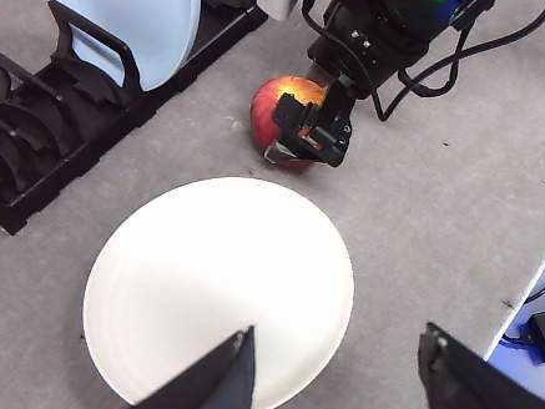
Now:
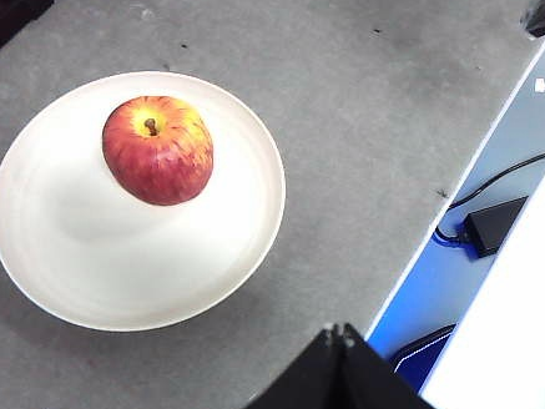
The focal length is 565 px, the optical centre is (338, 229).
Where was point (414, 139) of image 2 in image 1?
[480, 247]
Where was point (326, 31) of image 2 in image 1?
[397, 143]
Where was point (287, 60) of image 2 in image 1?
[360, 169]
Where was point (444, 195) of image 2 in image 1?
[510, 305]
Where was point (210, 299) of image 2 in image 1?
[275, 398]
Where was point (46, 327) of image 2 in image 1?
out of view
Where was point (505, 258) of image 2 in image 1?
out of view
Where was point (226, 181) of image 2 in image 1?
[297, 281]
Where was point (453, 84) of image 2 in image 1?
[519, 196]
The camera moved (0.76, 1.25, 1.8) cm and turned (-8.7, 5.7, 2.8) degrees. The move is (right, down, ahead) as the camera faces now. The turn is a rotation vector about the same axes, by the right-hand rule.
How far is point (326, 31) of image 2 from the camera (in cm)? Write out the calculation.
In image 1: (397, 143)
Lens distortion: small
With the camera's turn undone = (397, 143) rotated by (8.7, -5.7, -2.8) degrees = (335, 52)
Parallax in y = 52 − 31 = 21 px
Pixels from centre = 52 − 229 = -177 px
Depth = (focal length × move down − pixels from centre × move ahead) ÷ parallax = (565 × 1.25 − (-177) × 1.8) ÷ 21 = (706.25 − (-318.6)) ÷ 21 = 1024.85 ÷ 21 = 48.8 cm
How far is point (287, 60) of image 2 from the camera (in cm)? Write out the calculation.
In image 1: (360, 169)
Lens distortion: small
With the camera's turn undone = (360, 169) rotated by (8.7, -5.7, -2.8) degrees = (298, 80)
Parallax in y = 80 − 60 = 20 px
Pixels from centre = 80 − 229 = -149 px
Depth = (focal length × move down − pixels from centre × move ahead) ÷ parallax = (565 × 1.25 − (-149) × 1.8) ÷ 20 = (706.25 − (-268.2)) ÷ 20 = 974.45 ÷ 20 = 48.7 cm
